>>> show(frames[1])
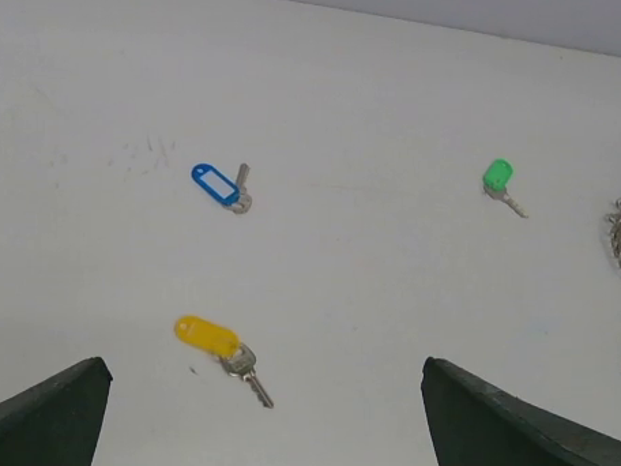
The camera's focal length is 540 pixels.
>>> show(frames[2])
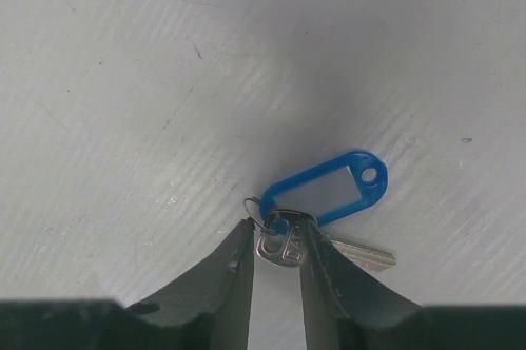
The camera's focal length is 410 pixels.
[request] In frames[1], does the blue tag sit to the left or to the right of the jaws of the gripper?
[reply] left
